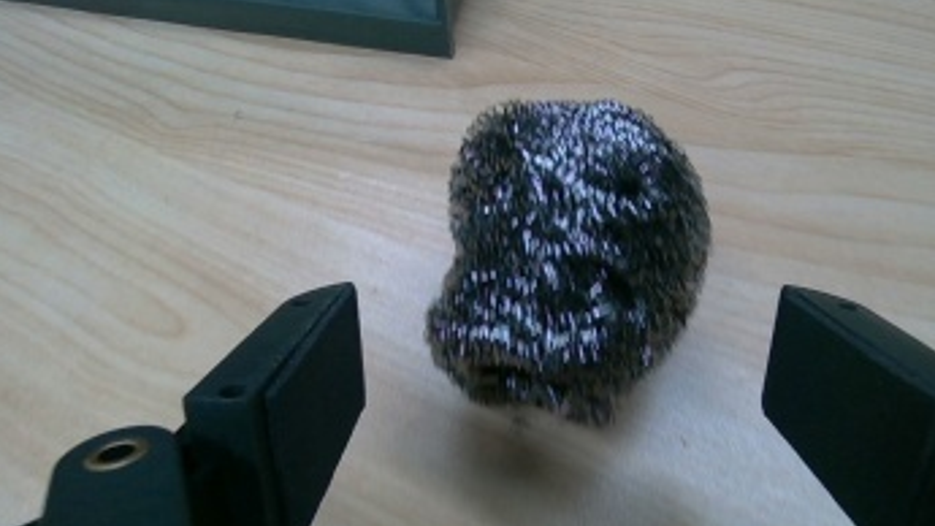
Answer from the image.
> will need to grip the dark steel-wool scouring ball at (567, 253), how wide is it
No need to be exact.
2 inches
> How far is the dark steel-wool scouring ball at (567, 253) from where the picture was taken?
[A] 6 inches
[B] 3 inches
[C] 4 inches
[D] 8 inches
[C]
